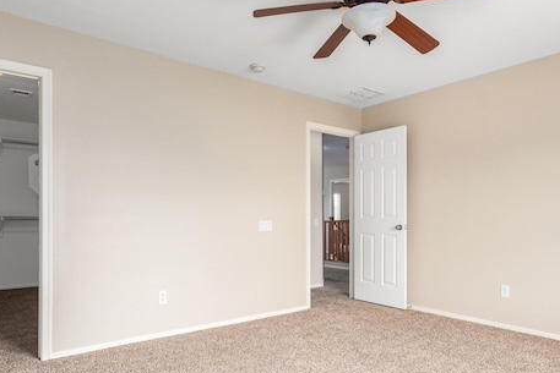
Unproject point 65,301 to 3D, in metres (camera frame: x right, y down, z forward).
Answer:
(-1.61, 0.87, 3.08)

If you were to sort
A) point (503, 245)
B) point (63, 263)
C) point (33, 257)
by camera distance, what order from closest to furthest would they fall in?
point (63, 263) → point (503, 245) → point (33, 257)

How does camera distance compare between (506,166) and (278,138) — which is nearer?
(506,166)

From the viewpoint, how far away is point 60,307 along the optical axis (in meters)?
3.06

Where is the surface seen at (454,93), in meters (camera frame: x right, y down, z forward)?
(1.84, -0.98, 4.16)

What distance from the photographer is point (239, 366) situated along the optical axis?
2.75 meters

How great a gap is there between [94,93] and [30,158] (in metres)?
3.69

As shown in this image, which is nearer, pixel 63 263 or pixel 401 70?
pixel 63 263

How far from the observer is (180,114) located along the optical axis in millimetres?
3742

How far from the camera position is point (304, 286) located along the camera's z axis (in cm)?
450

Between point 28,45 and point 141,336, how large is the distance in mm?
2397

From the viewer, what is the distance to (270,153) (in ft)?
14.2

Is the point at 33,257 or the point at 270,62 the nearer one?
the point at 270,62

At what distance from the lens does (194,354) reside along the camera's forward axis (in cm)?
302

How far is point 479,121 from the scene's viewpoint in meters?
3.92

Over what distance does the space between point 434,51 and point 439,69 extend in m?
0.44

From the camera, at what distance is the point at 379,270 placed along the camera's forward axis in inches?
183

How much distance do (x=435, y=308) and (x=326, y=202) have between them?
686cm

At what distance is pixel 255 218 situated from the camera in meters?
4.17

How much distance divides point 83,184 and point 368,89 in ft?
9.74

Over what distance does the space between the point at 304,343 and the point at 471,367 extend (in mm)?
1281

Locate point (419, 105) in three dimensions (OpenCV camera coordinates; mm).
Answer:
(1590, -913, 4505)

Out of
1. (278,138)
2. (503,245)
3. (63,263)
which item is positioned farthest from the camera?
(278,138)
